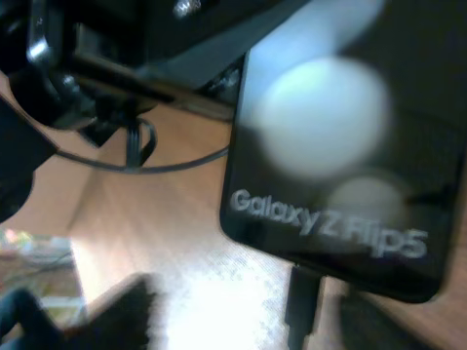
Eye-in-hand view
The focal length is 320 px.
- Looking down the gripper's axis, how far ahead of the tips is the phone at [363, 106]? Give it in cm.
- about 1.2 centimetres
- For alignment with the phone at [363, 106], is a rightward move of the end effector required?
- yep
- What vertical offset, in the gripper frame, lies between the phone at [363, 106] and the gripper's approach axis? Give it in cm.
- 5.3 centimetres up
